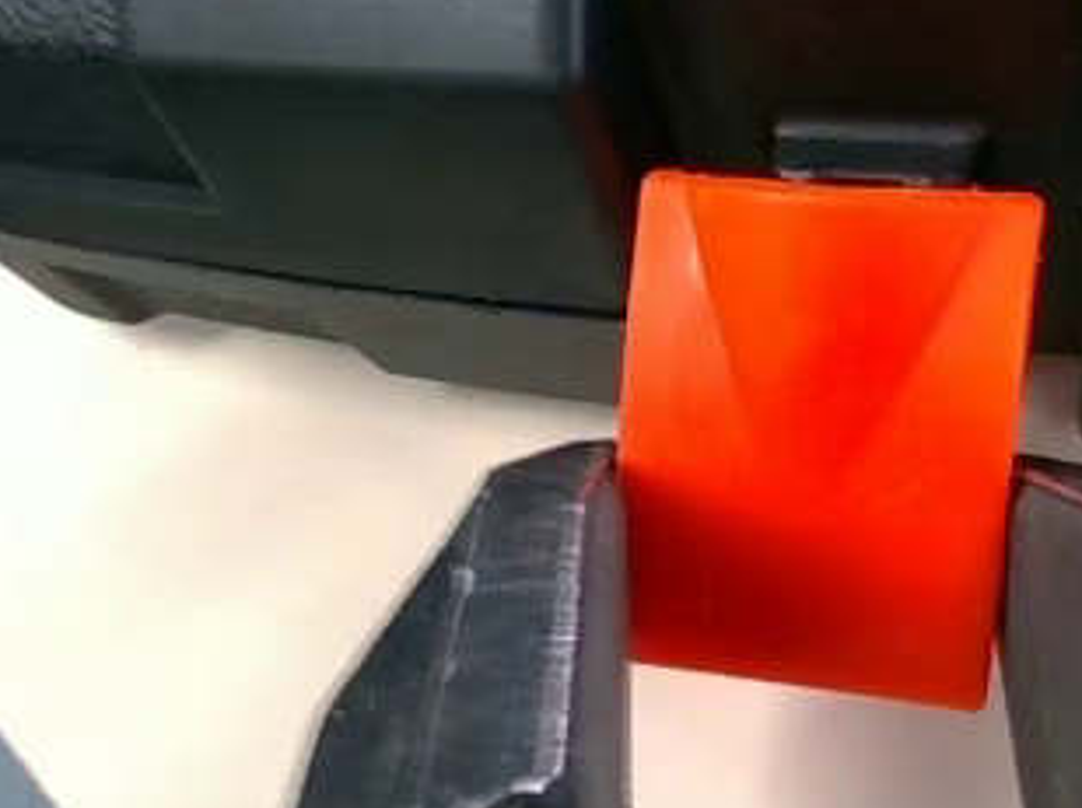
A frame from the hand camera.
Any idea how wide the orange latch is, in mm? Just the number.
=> 30
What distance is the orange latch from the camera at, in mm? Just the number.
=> 102
